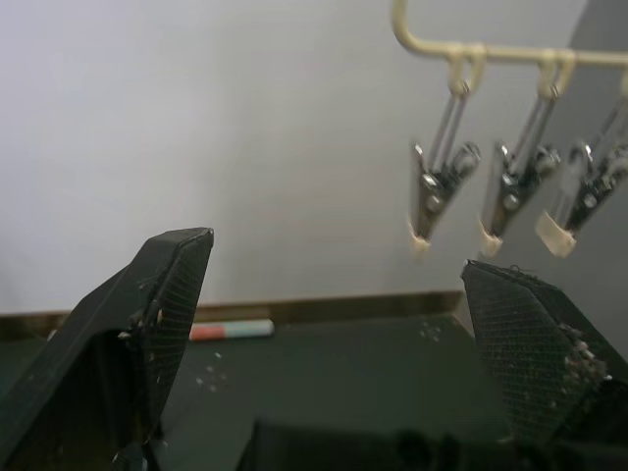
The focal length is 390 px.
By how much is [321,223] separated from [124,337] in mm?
764

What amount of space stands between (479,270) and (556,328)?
3.4cm

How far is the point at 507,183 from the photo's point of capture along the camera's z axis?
0.288m

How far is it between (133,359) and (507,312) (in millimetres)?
75

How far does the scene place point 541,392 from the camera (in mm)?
72

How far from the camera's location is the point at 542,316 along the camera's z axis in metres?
0.073

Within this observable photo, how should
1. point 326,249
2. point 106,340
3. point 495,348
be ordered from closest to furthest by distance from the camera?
1. point 106,340
2. point 495,348
3. point 326,249

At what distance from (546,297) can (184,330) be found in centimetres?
7.4

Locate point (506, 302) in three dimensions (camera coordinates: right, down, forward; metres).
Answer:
(0.043, 0.015, 0.086)

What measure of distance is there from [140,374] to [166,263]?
0.067ft

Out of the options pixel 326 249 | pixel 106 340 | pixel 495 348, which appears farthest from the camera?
pixel 326 249

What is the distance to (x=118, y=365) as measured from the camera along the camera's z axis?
0.205ft

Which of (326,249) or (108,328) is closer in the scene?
(108,328)

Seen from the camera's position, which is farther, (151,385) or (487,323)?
(487,323)

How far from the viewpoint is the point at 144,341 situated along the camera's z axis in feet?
0.205

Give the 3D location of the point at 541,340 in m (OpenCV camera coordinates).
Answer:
(0.043, 0.020, 0.072)

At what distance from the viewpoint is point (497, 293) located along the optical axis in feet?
0.296

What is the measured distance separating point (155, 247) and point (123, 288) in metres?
0.014

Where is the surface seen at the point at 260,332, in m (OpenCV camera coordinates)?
(-0.123, 0.225, 0.915)

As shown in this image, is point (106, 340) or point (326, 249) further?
point (326, 249)

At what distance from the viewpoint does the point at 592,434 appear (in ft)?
0.208

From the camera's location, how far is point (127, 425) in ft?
0.222

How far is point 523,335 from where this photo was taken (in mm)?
78
